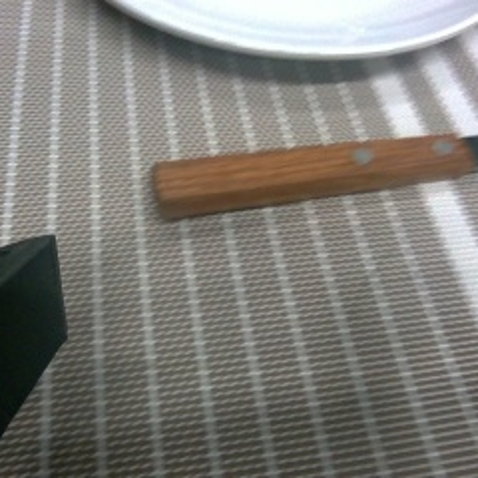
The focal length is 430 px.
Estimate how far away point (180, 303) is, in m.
0.117
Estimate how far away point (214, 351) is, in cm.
11.1
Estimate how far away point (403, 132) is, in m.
0.150
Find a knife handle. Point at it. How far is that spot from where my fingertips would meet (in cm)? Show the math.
Where the fingertips would meet: pixel (274, 264), depth ≈ 11.2 cm
Knife handle: pixel (311, 174), depth ≈ 12.8 cm
Ahead = object depth - fingertip depth = 12.8 - 11.2 = 1.6 cm
Right of the fingertips ≈ 1.3 cm
Down from the fingertips ≈ -2.6 cm
Total distance = √(ahead² + right² + down²) = √(1.6² + 1.3² + (-2.6)²) = 3.3 cm
